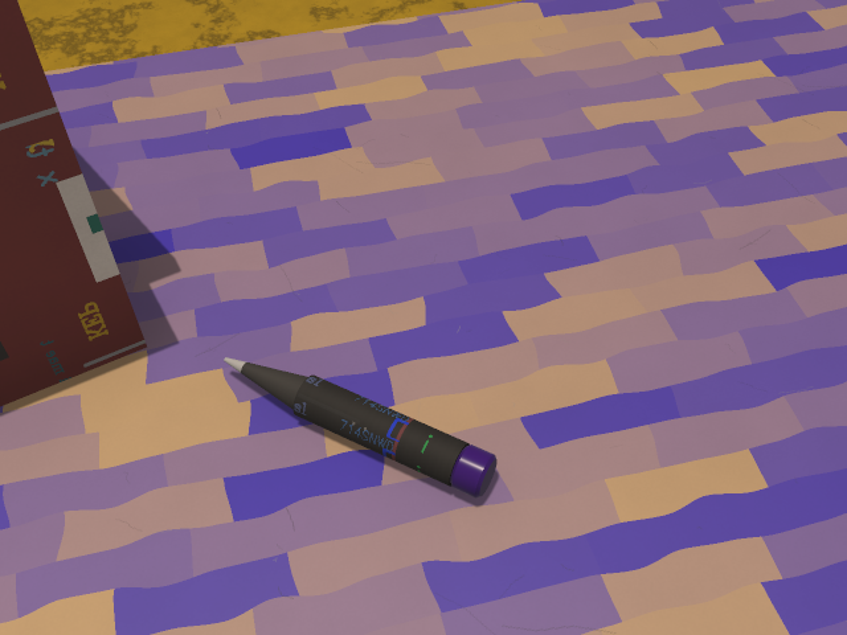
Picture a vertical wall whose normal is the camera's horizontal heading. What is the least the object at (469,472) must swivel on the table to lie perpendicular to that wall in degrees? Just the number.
61

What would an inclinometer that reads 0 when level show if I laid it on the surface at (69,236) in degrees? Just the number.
90

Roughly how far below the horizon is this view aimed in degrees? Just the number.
49

